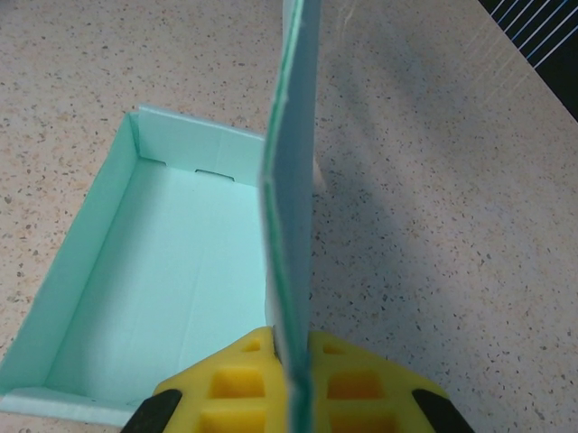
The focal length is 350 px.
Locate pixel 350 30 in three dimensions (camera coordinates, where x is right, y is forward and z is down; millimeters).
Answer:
(65, 378, -205)

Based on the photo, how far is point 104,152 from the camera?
0.732 feet

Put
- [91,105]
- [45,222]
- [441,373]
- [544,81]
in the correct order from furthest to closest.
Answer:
1. [544,81]
2. [91,105]
3. [441,373]
4. [45,222]

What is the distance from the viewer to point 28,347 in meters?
0.140

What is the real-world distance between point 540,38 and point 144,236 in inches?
21.13

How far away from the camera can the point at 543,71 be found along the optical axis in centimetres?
45.3

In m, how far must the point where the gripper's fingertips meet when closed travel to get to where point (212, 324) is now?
0.106

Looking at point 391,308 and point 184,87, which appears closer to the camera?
point 391,308

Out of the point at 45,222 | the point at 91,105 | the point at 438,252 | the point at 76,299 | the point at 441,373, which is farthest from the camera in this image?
the point at 438,252

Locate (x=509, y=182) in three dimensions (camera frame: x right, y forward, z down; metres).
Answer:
(0.206, 0.328, -0.035)

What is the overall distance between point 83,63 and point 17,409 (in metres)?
0.229

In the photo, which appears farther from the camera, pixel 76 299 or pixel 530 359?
pixel 530 359

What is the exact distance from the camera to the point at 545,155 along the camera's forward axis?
0.369m

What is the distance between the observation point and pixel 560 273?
0.289 meters

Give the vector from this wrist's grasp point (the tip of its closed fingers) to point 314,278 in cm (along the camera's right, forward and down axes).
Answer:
(1.4, 12.9, 0.2)

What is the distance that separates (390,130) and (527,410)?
0.754 ft

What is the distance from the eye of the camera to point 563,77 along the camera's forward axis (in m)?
0.433

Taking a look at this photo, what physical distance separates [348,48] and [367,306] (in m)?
0.268

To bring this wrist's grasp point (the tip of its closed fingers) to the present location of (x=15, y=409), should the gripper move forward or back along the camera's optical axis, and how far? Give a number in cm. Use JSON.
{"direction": "forward", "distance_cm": 2.9}

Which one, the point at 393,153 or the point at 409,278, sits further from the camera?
the point at 393,153

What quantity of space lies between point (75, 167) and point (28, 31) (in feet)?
0.414

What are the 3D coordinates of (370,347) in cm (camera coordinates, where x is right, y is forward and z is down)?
(4.8, 21.1, 7.7)

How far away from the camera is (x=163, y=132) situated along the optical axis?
207 mm

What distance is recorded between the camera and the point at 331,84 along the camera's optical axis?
1.060 feet

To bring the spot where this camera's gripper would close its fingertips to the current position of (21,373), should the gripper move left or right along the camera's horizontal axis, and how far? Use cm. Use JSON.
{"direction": "left", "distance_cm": 10.7}

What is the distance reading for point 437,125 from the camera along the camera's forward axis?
1.111 ft

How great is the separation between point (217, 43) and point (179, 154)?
0.141 m
